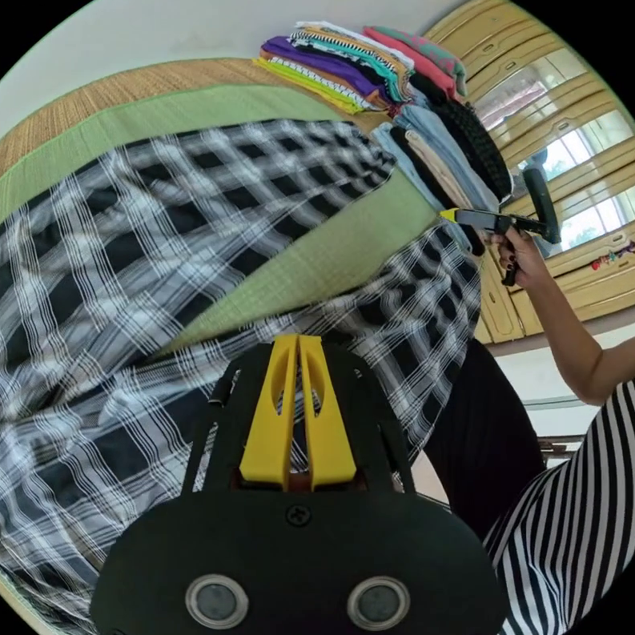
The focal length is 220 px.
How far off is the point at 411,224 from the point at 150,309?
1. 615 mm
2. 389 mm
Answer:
2
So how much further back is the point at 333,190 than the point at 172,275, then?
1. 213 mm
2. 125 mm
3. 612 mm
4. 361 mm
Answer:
2
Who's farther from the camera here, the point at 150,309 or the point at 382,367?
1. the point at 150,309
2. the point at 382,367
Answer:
2
